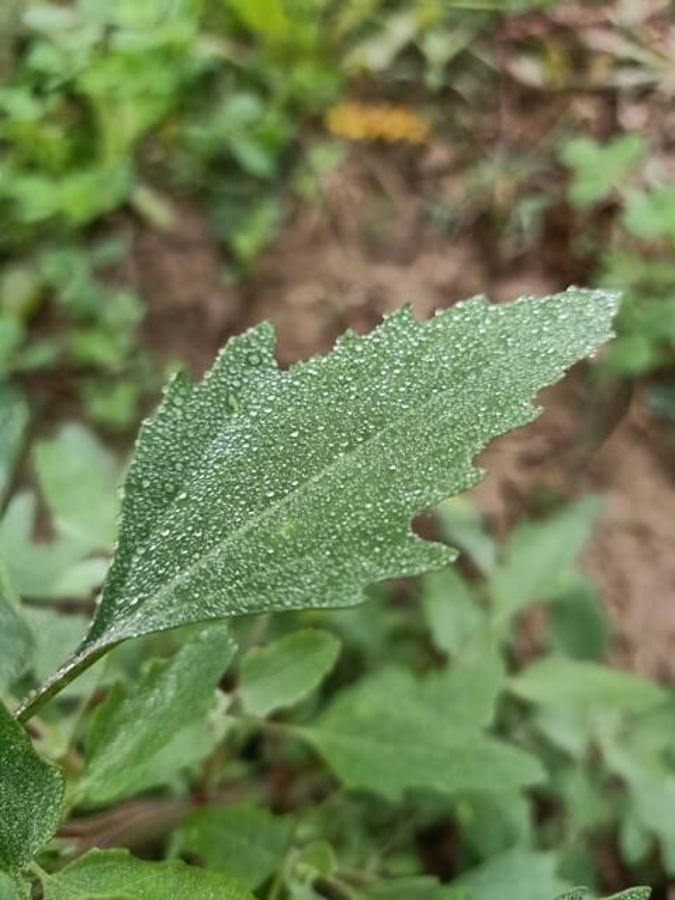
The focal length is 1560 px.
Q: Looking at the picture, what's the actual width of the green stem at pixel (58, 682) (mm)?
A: 2 millimeters
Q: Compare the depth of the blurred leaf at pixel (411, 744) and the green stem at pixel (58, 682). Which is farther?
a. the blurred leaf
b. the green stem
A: a
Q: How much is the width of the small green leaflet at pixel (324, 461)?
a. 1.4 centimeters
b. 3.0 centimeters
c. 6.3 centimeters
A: b
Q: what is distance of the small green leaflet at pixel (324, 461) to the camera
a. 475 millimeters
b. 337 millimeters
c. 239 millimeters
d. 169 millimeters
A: d
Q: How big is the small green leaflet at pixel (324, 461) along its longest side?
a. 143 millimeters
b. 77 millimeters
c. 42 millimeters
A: b
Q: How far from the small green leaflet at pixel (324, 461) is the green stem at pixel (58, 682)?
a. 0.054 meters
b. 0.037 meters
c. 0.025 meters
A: b
